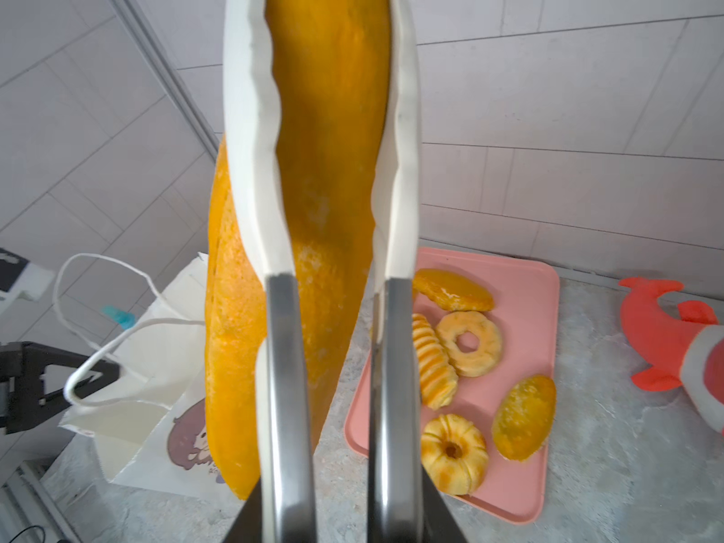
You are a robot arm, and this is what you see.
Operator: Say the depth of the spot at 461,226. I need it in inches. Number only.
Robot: 24.4
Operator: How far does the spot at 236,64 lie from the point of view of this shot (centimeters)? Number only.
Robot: 7.3
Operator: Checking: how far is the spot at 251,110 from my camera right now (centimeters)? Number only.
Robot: 7.0
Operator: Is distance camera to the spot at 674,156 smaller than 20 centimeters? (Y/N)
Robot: N
